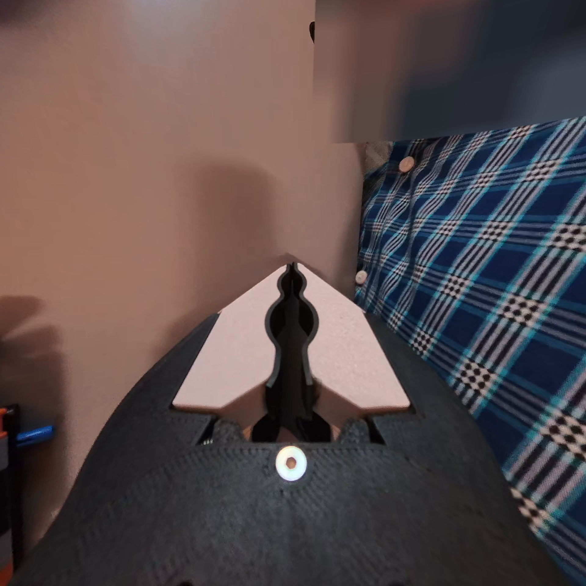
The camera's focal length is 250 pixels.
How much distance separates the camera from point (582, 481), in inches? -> 2.6 in or so.
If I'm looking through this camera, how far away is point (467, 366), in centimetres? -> Looks like 9.5 cm.
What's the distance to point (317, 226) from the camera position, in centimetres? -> 17.6 cm or so.
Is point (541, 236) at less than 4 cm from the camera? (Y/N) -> N.
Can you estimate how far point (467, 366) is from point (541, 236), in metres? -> Just about 0.054 m.
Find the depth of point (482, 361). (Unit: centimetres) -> Roughly 9.1 cm from the viewpoint.
